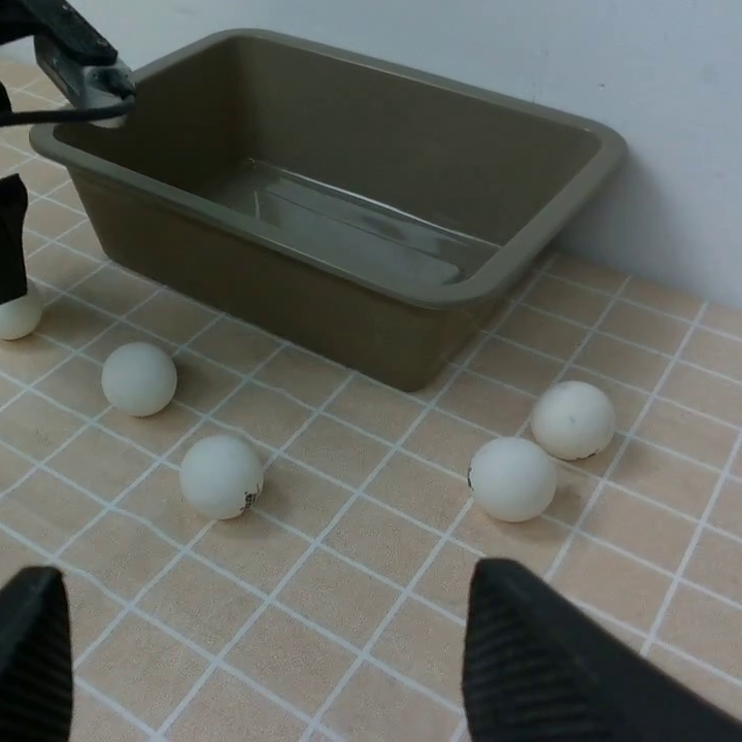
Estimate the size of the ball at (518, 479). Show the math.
Real size ≈ 3.9 cm
Endpoints: (467, 479), (555, 479)
Size in the image = 555 − 467 = 88 px
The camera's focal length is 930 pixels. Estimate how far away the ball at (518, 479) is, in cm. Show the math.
Depth = focal length × real size / size in the image = 930 × 3.9 / 88 = 41.2 cm
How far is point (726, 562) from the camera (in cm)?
43.2
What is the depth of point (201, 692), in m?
0.382
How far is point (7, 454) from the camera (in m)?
0.484
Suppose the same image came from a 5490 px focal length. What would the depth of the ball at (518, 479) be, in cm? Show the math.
Depth = focal length × real size / size in the image = 5490 × 3.9 / 88 = 243.3 cm
